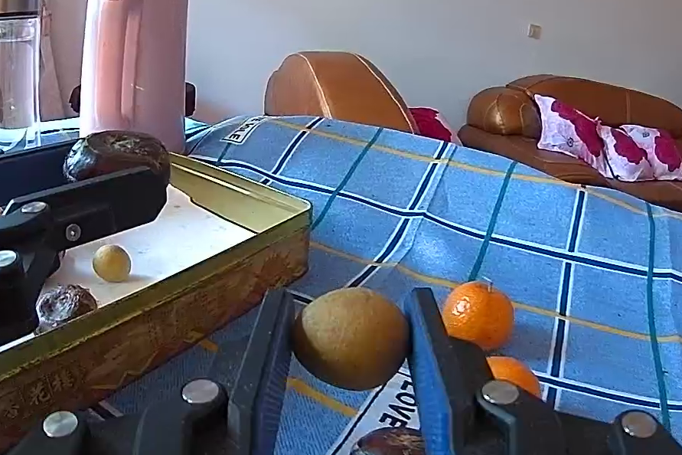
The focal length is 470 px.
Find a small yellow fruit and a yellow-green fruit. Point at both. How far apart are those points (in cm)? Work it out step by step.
Small yellow fruit: at (111, 263), depth ≈ 28.4 cm
Yellow-green fruit: at (349, 335), depth ≈ 10.2 cm
Difference in the image plane ≈ 15.8 cm
Depth difference = 28.4 - 10.2 = 18.2 cm
Straight-line distance = √(difference in the image plane² + depth difference²) = √(15.8² + 18.2²) = 24.1 cm
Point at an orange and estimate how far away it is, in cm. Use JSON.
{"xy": [477, 311], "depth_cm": 26.8}
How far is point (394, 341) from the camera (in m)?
0.103
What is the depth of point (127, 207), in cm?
13.4
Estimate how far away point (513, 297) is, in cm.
33.7
